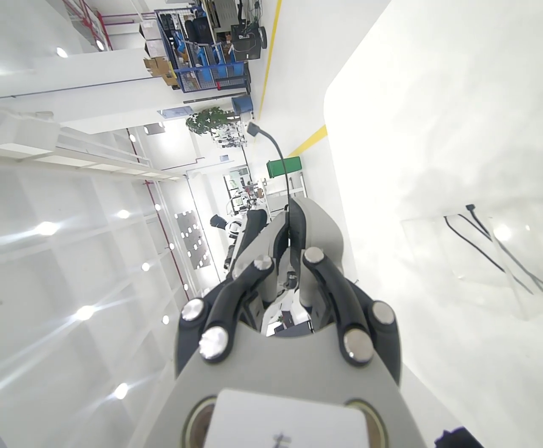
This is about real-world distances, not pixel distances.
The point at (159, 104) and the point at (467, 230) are 581 cm apart.
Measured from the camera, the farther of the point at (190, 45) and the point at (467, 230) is the point at (190, 45).
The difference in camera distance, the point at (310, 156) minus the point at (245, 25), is -50 cm.
